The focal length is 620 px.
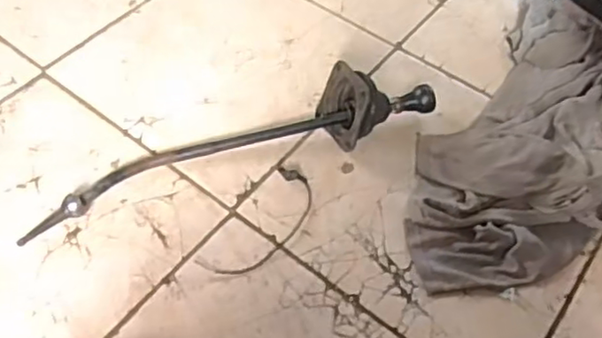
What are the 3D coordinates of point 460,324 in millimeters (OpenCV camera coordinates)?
(188, 181, 750)

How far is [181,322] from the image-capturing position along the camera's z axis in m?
0.752

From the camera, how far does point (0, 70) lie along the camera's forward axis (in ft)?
3.068

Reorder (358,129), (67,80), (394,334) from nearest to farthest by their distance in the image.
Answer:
(394,334) < (358,129) < (67,80)

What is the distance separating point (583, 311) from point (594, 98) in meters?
0.284

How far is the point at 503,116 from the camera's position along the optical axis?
89.9cm

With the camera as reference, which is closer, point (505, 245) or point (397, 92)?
point (505, 245)

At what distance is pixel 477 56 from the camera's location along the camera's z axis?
977mm

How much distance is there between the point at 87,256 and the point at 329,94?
1.273 feet

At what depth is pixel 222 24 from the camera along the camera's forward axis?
3.284ft

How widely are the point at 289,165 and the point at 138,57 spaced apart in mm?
301

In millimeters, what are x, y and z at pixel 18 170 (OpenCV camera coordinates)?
(-380, 1, 847)

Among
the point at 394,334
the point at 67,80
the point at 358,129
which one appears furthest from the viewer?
the point at 67,80

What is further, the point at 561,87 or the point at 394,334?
the point at 561,87

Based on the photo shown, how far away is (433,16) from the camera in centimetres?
102.6

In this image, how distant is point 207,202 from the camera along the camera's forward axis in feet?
2.736

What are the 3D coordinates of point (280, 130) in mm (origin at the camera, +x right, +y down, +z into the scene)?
(-30, -56, 893)

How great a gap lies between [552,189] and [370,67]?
1.067 feet

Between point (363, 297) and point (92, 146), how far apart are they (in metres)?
0.424

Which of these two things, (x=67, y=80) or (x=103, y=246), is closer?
(x=103, y=246)

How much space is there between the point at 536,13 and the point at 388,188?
40.1cm

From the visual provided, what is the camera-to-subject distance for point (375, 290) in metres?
0.775

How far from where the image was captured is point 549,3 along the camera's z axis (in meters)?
1.029
